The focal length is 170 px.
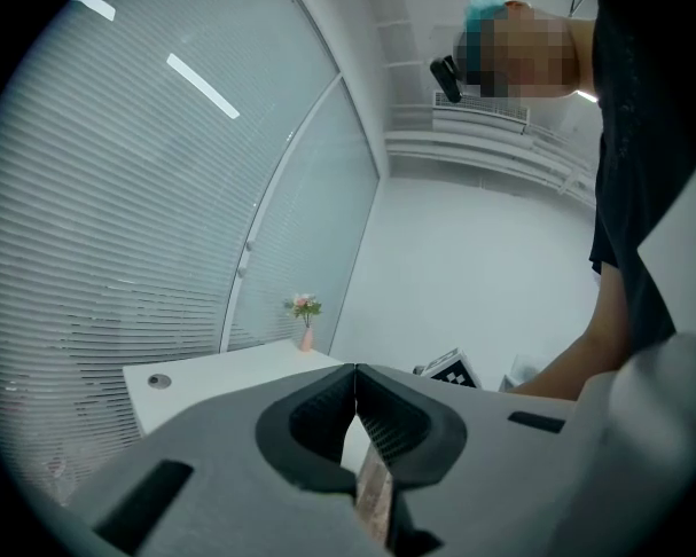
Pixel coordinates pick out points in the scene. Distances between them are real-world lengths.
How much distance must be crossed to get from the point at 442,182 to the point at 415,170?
13.36 inches

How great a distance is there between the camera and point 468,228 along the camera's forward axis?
1450 mm

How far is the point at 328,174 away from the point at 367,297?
1.059 metres

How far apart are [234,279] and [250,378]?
369 millimetres

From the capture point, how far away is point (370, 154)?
131.6 centimetres

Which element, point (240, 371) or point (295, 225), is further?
point (295, 225)

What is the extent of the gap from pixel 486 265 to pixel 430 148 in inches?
49.69

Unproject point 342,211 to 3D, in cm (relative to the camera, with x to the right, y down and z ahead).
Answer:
(-4.2, -47.8, 118.6)

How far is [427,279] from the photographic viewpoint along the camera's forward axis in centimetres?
147.5

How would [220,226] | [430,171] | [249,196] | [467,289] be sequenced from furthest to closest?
[430,171] → [467,289] → [249,196] → [220,226]

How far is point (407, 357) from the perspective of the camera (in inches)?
55.48

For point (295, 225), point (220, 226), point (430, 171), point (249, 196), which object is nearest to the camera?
point (220, 226)

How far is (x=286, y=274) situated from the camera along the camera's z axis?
0.861m

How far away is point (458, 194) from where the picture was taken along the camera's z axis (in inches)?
60.46

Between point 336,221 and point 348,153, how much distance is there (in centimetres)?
49.0

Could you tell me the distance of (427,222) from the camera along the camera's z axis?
1.564m

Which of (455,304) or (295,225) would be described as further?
(455,304)

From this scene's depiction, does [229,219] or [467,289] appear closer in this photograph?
[229,219]

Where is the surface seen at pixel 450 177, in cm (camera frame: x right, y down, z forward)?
(112.8, -113.9, 159.7)

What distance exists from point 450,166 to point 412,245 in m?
1.144

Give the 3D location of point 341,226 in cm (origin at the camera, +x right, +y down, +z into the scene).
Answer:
(-5.1, -37.8, 122.3)

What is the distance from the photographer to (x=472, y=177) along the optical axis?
1.522 metres

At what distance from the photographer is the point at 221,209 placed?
0.490 meters
